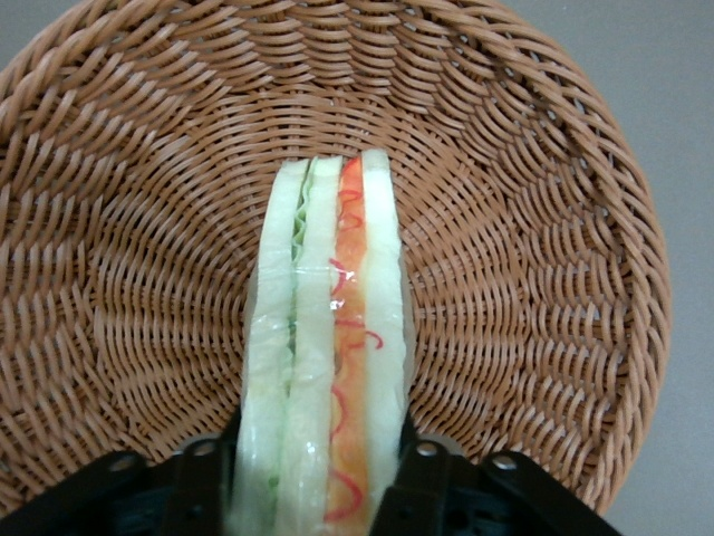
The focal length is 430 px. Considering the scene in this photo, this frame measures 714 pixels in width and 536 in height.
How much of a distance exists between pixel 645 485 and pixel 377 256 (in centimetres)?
22.6

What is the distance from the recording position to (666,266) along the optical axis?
16.6 centimetres

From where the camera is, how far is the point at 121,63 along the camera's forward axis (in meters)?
0.166

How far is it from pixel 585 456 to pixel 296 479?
0.137 m

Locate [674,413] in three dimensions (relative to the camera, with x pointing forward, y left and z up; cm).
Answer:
(23.9, -17.5, -7.8)

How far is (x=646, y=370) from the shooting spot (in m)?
0.172

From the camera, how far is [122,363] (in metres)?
0.214

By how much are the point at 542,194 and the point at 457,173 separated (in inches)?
1.53

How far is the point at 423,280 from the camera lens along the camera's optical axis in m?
0.211

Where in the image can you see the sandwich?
(329,367)

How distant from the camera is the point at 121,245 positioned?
20.7 centimetres

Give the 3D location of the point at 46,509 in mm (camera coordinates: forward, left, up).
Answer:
(93, 68, -51)

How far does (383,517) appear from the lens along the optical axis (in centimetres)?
8.4

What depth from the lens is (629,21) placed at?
0.208 meters

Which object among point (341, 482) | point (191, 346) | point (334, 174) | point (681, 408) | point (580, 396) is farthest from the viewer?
point (681, 408)

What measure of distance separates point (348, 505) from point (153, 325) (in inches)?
5.71

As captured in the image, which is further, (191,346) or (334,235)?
(191,346)

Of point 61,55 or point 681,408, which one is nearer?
point 61,55
